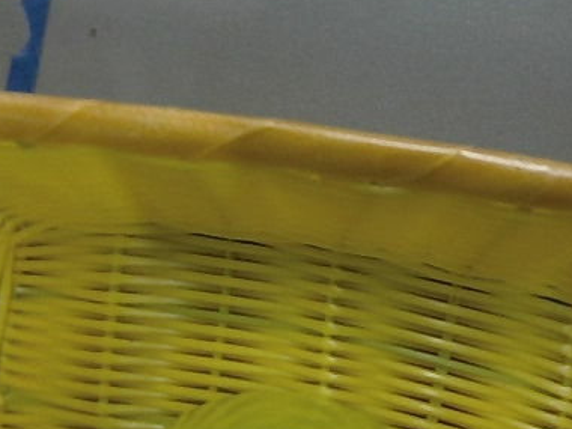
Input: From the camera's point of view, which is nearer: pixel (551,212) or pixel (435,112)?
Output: Pixel (551,212) is nearer the lens.
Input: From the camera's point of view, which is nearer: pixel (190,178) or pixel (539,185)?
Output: Pixel (539,185) is nearer the lens.
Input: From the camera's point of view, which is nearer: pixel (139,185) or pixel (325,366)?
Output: Pixel (139,185) is nearer the lens.
